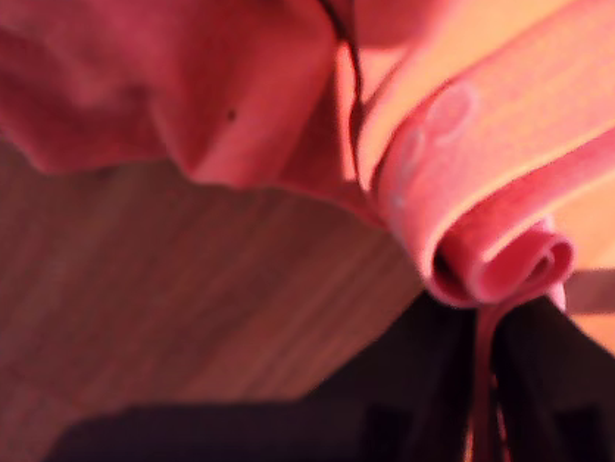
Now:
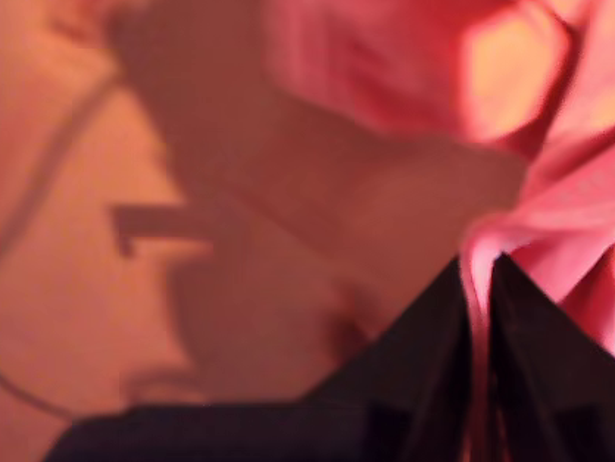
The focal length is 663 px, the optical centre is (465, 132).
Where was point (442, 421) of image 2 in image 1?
on the gripper
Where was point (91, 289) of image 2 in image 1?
out of view
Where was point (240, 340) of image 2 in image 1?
out of view
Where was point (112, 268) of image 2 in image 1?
out of view
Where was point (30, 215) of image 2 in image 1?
out of view
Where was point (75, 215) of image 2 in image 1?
out of view
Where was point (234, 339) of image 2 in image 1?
out of view
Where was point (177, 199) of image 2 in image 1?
out of view
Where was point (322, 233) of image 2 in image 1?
hidden
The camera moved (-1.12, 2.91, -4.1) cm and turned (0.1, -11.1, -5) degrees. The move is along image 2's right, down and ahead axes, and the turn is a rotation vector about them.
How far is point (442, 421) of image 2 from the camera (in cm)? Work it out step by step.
Match in image 1: it moves with the camera, so can't triangulate
Estimated depth: about 9.1 cm
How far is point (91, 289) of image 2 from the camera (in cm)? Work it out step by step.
Match in image 1: out of view, so can't triangulate
Estimated depth: about 23.0 cm
